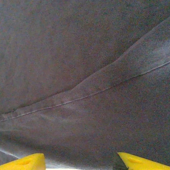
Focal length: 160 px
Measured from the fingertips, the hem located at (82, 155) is 12 centimeters away.
